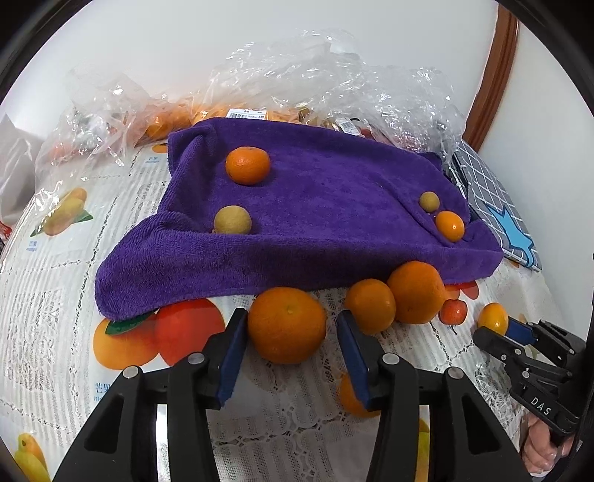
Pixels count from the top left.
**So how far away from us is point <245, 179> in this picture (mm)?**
189

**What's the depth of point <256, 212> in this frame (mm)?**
179

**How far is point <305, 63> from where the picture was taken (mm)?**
282

